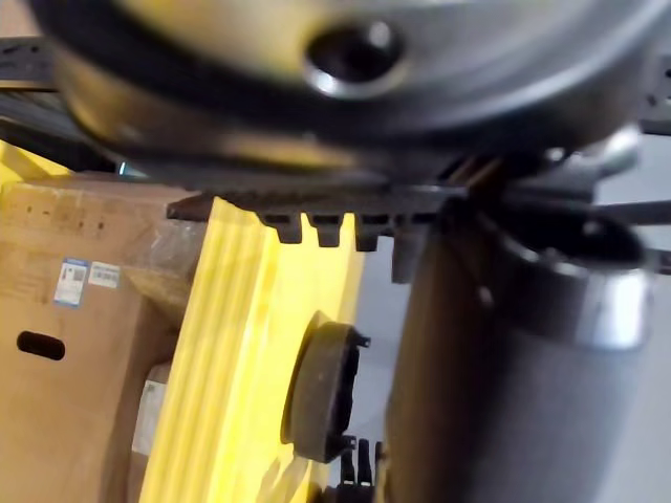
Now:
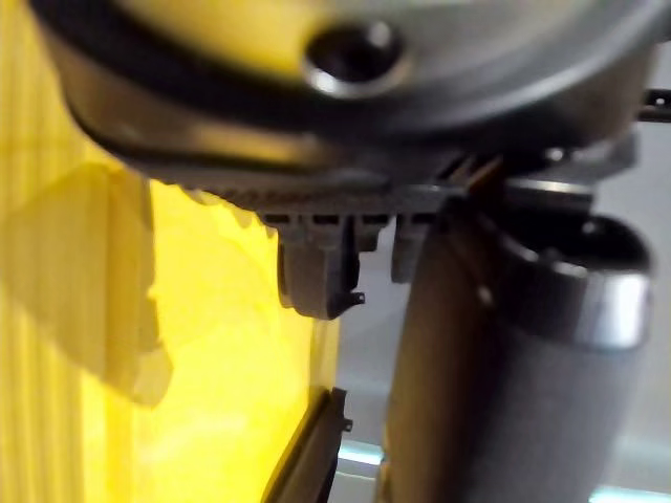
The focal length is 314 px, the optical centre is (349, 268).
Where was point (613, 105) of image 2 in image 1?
on the gripper
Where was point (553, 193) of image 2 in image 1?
moved
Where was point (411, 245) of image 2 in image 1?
on the gripper
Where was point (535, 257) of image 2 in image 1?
on the gripper
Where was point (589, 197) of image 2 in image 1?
on the gripper
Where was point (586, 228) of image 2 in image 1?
on the gripper
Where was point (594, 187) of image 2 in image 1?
on the gripper
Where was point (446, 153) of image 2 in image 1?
on the gripper
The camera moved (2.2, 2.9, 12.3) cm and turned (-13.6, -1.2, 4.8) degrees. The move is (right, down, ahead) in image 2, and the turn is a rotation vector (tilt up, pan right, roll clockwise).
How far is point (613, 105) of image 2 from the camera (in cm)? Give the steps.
Same point in image 1: it moves with the camera, so can't triangulate
Depth by eye ≈ 4.7 cm
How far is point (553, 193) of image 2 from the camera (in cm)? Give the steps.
Same point in image 1: it moved, so can't triangulate
Depth by eye ≈ 5.3 cm
